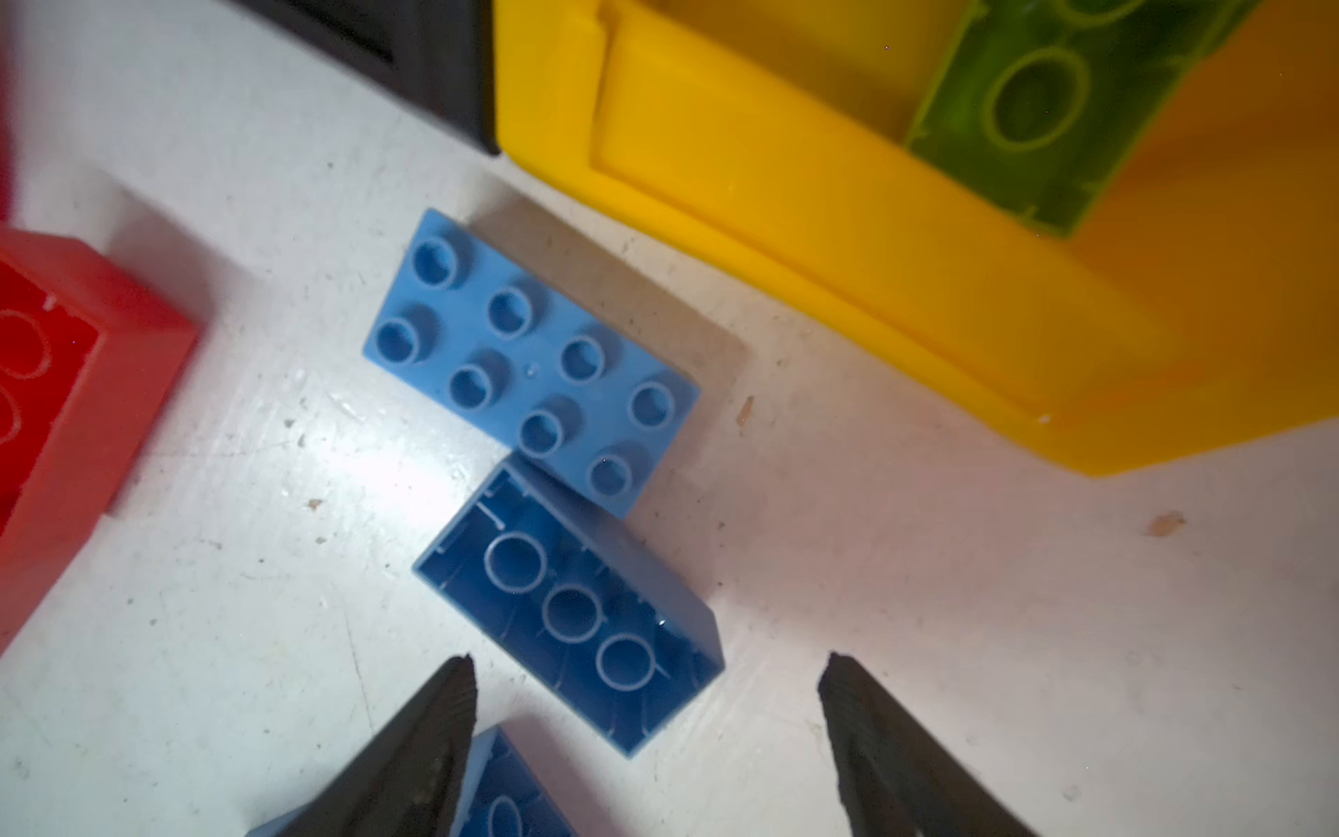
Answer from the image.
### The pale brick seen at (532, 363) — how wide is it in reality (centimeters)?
I'd put it at 3.2 cm.

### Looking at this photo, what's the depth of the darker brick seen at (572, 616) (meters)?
Estimated at 0.107 m.

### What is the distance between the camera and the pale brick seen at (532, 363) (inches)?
Somewhere near 3.7 in.

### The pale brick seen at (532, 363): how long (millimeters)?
About 63 mm.

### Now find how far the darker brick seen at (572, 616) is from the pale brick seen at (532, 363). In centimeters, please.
About 5.4 cm, straight-line.

